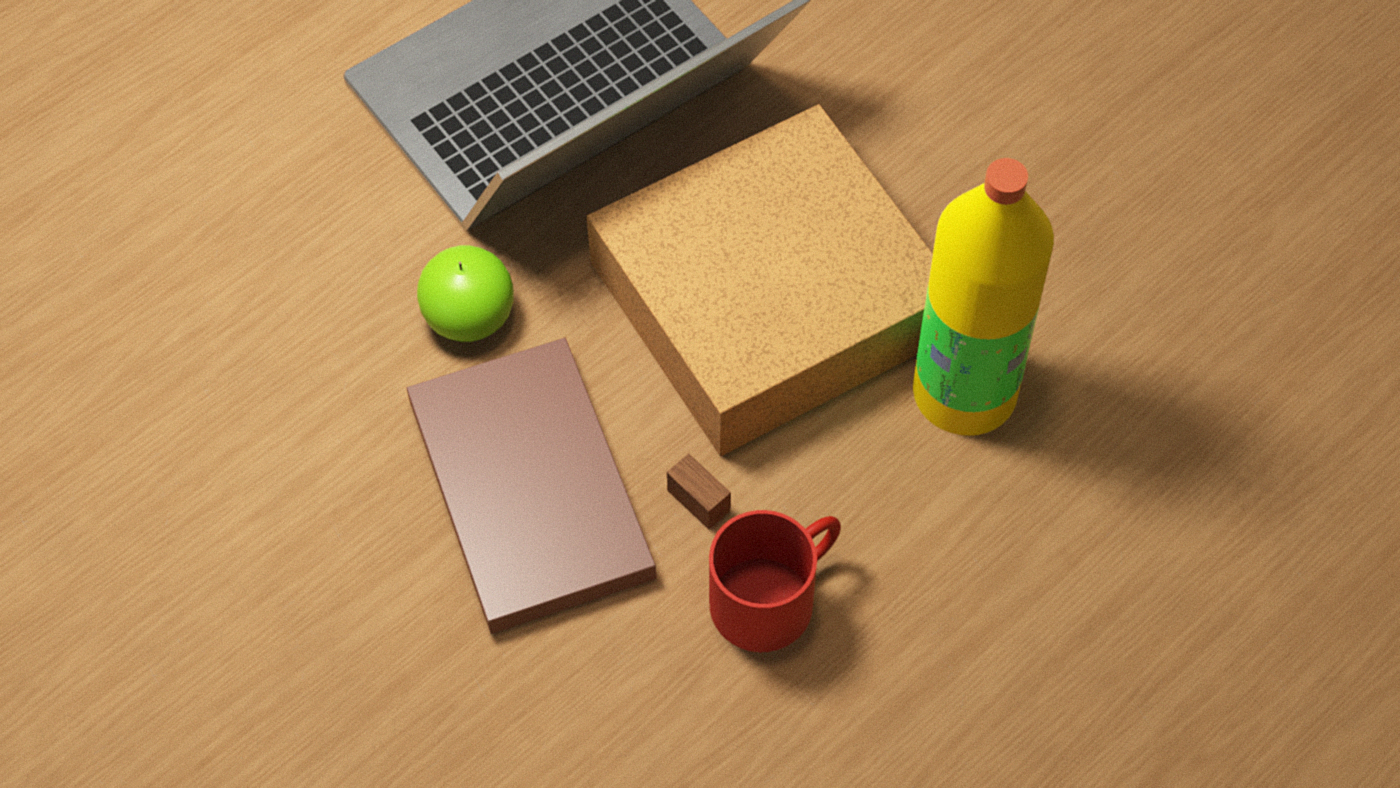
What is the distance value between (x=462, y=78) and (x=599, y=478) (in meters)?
0.438

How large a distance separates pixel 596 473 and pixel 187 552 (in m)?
0.337

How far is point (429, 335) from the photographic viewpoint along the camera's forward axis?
6.295ft

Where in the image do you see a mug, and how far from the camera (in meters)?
(765,575), 1.801 meters

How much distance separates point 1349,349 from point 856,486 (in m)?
0.442

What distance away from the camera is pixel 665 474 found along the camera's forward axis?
6.073 ft

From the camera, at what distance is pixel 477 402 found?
1.856 metres

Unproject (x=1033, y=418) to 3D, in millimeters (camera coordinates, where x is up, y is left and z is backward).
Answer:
(-20, -278, -1875)

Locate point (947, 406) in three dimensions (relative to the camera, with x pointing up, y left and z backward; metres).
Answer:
(-0.010, -0.202, -1.835)

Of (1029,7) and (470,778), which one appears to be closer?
(470,778)

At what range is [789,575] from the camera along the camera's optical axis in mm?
1801

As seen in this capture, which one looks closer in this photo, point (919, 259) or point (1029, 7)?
point (919, 259)

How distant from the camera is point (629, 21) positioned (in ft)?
6.791

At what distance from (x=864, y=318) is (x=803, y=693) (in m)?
0.311

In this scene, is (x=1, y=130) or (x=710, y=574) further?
(x=1, y=130)

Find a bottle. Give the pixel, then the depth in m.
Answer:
(982, 303), 1.690 m

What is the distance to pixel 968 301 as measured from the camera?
5.558ft

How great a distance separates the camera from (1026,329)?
1745 mm

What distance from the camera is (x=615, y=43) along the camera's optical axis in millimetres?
2057
